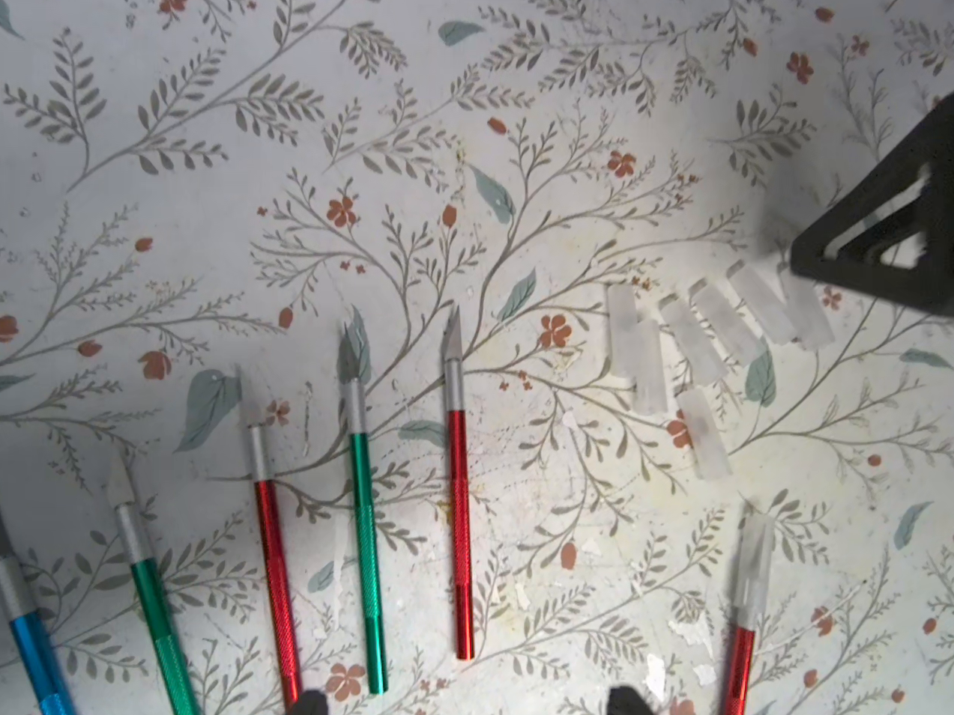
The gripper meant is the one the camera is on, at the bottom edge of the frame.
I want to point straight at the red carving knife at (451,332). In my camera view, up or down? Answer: Up.
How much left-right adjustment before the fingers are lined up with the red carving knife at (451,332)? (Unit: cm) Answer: Left 0.5 centimetres.
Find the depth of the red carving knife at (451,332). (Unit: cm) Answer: 21.8 centimetres.
